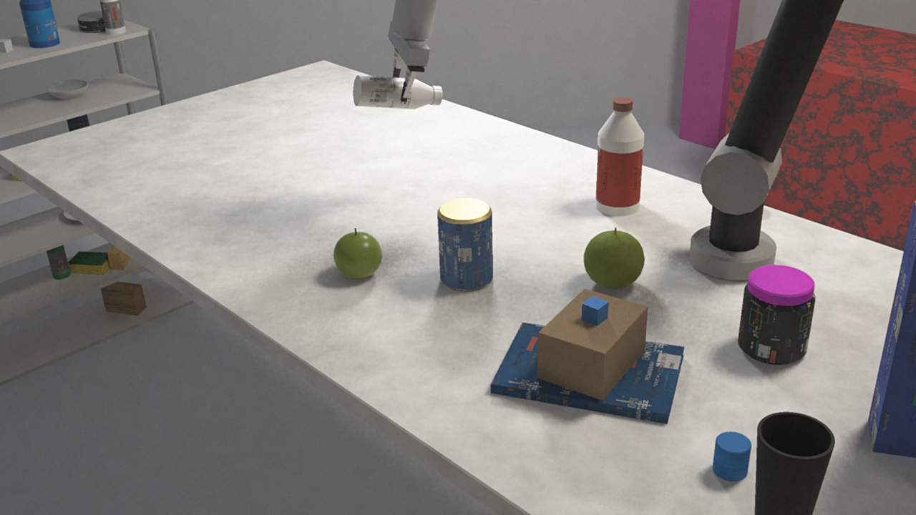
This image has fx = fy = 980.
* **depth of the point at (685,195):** 1.6 m.
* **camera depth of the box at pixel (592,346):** 1.1 m.
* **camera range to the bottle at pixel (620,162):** 1.5 m.
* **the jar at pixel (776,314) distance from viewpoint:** 1.1 m.
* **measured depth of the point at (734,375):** 1.1 m.
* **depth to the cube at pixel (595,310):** 1.1 m.
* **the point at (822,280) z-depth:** 1.3 m.
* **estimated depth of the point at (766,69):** 1.2 m.
